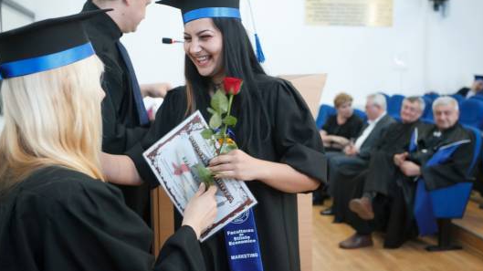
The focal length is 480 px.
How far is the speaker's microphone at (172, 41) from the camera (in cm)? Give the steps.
Edge pixels: (161, 40), (183, 41)
Actual size across the line of sight: about 9.3 cm
Size in the image = sqrt((183 - 161)^2 + (41 - 40)^2) = 22 px
Depth = focal length * actual size / size in the image = 480 * 9.3 / 22 = 202.9 cm
